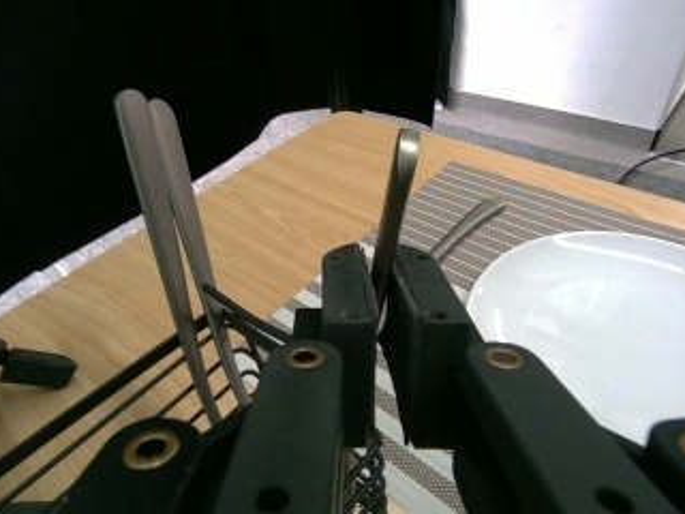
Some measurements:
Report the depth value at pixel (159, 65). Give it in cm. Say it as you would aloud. One hundred seventeen centimetres
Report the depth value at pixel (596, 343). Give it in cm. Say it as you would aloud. Twenty-nine centimetres
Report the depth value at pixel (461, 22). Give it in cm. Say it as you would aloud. One hundred seventy-five centimetres
